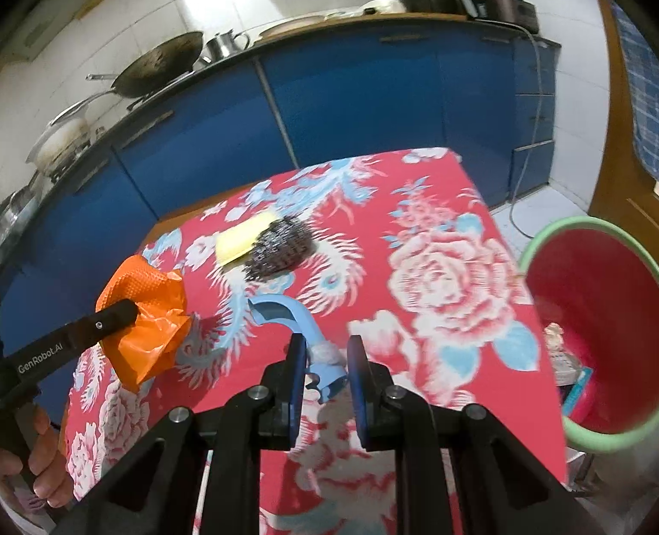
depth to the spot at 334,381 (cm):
11
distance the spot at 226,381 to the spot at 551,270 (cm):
37
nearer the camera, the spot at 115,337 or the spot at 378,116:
spot at 115,337
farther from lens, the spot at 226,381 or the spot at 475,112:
spot at 475,112
